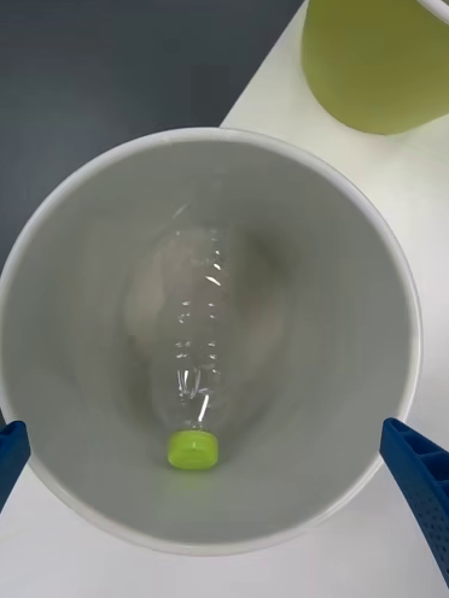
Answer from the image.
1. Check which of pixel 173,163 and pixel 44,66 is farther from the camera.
Pixel 44,66
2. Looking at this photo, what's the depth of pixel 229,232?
Approx. 17.5 inches
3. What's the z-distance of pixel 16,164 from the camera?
Approx. 45.4 inches
